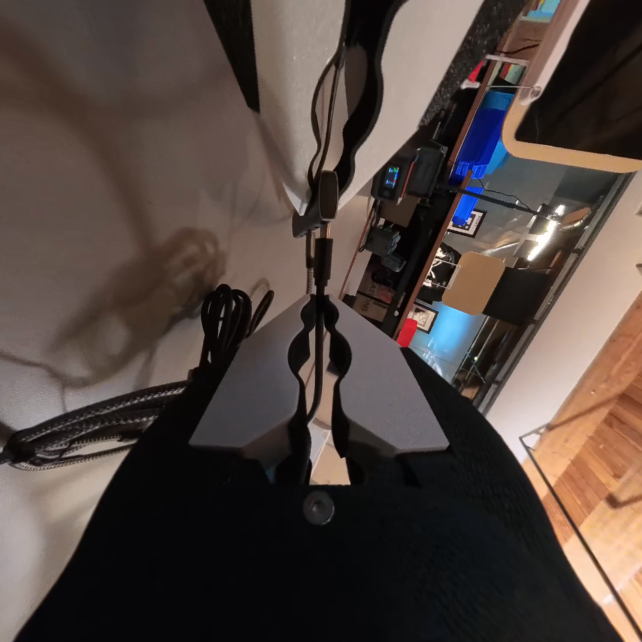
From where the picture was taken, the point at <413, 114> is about 10.1 cm away.
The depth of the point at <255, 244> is 22.0 cm.
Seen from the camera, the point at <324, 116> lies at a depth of 22.9 cm.
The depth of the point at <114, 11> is 9.2 cm.
